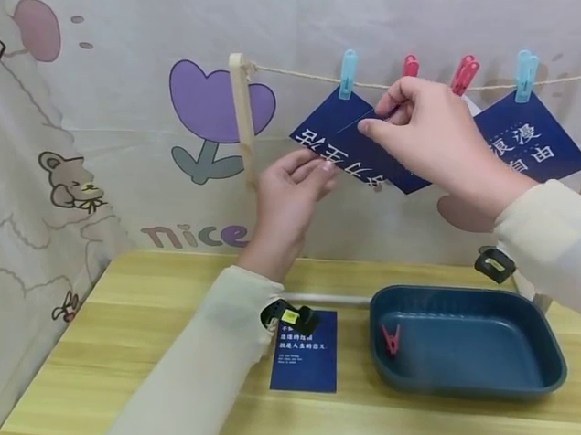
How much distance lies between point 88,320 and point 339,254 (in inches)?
17.15

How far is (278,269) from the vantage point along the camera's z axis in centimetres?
44.5

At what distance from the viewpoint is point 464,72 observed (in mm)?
414

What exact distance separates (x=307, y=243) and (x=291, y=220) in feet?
1.146

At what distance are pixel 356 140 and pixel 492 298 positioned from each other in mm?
406

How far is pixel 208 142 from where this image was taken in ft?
2.005

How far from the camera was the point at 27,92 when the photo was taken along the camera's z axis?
54.9 centimetres

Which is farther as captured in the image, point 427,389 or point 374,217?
point 374,217

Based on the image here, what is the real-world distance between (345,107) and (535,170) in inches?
9.44

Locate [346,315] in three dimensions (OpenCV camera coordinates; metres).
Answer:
(0.091, 0.176, 0.708)

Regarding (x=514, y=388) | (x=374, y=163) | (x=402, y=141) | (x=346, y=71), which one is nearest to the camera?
(x=402, y=141)

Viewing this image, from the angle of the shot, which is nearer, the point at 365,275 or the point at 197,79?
the point at 197,79

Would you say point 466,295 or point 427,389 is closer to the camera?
point 427,389

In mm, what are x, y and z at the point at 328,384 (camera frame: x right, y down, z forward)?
(52, 255, 615)

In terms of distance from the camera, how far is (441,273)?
736mm

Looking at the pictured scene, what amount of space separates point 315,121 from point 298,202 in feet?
0.371

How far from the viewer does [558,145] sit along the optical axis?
18.15 inches

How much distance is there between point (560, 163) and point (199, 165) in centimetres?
48.3

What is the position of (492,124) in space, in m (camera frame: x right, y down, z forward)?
(0.222, -0.114, 0.456)

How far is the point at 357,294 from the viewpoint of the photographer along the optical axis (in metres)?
0.729

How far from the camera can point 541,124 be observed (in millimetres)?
449

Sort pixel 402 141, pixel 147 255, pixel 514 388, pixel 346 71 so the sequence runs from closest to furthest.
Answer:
pixel 402 141 → pixel 346 71 → pixel 514 388 → pixel 147 255

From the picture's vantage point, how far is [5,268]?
595mm
